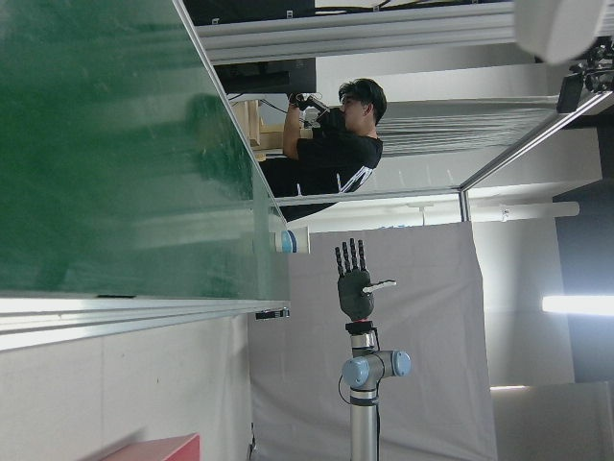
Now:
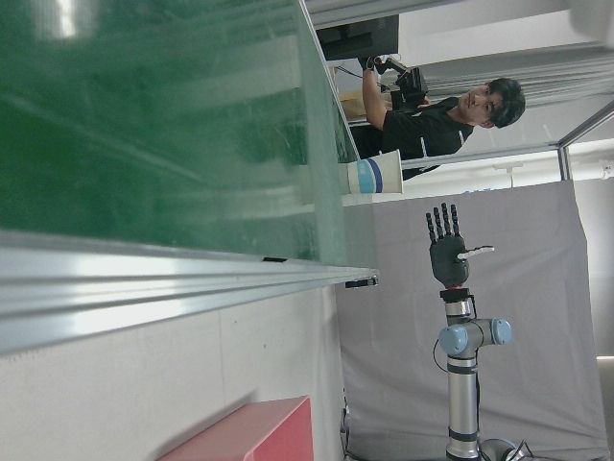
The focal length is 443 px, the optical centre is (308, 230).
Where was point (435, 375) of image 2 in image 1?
[341, 407]
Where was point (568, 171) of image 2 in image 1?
[467, 213]
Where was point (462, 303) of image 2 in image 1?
[367, 336]
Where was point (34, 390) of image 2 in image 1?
out of view
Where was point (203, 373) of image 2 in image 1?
[78, 411]
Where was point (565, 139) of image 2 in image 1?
[465, 184]
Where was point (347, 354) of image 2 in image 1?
[257, 388]
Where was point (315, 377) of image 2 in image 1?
[217, 413]
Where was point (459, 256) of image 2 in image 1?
[364, 290]
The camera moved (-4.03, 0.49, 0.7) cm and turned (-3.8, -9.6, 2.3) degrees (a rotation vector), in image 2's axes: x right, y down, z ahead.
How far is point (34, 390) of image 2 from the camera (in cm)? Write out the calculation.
Same point in image 1: out of view, so can't triangulate
Estimated depth ≈ 32.0 cm
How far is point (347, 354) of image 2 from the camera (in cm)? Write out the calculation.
Same point in image 1: (257, 388)
Lens distortion: small
Without the rotation = (257, 388) rotated by (3.8, 9.6, -2.3) degrees = (337, 355)
Parallax in x = 337 − 347 = -10 px
Pixels from centre = 337 − 308 = 29 px
Depth = (focal length × move right − pixels from centre × move ahead) / parallax = (443 × (-4.03) − 29 × 0.7) / (-10) = (-1785.29 − 20.3) / (-10) = -1805.59 / (-10) = 180.6 cm
